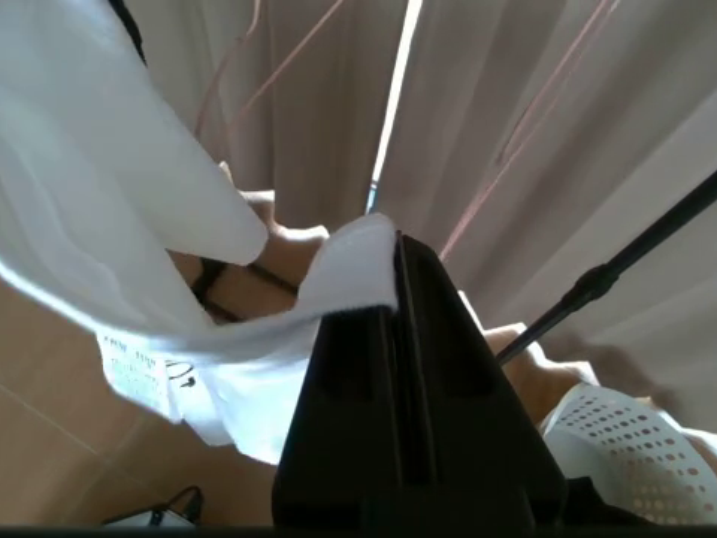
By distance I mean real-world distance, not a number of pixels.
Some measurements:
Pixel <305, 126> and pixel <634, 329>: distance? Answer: About 85.9 centimeters.
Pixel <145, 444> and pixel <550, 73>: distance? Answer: About 120.6 centimeters.
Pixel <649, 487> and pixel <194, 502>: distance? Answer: About 107.4 centimeters.
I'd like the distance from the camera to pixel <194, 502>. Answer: The camera is 113.0 centimeters from pixel <194, 502>.
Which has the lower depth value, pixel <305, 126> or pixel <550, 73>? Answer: Pixel <550, 73> is closer to the camera.
